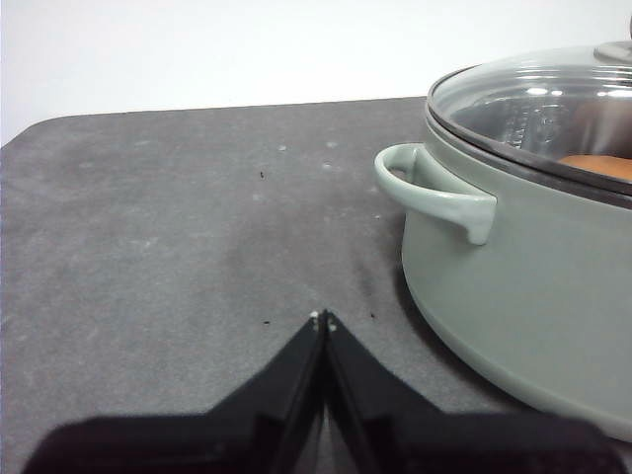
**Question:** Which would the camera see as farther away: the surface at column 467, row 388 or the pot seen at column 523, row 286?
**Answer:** surface at column 467, row 388

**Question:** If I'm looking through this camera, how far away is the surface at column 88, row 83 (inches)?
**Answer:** 27.7

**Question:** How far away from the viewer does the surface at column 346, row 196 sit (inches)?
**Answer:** 18.2

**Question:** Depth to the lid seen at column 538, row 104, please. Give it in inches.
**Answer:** 12.4

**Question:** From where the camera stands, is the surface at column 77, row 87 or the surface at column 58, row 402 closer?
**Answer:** surface at column 58, row 402

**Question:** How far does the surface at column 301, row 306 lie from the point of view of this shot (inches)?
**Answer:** 12.6

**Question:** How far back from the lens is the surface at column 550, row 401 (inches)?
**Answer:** 8.4

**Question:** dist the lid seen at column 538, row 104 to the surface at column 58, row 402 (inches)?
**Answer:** 14.1

